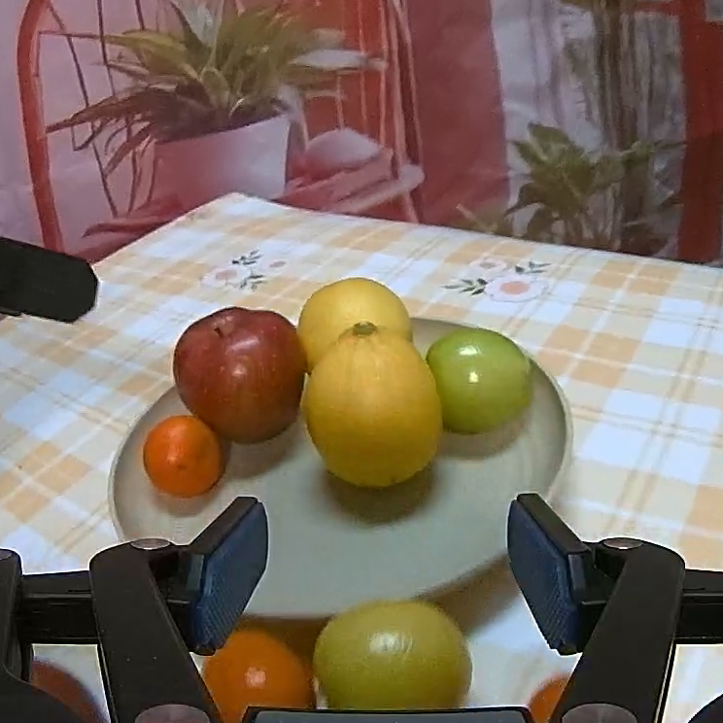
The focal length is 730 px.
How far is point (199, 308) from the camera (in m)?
0.488
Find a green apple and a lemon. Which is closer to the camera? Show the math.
Green apple: at (482, 373), depth ≈ 30.5 cm
Lemon: at (369, 404), depth ≈ 27.3 cm
Compare the depths: 27.3 < 30.5
Closer to the camera: lemon
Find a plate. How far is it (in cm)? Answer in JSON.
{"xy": [342, 544], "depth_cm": 27.5}
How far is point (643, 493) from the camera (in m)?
0.281
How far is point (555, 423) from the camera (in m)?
0.295
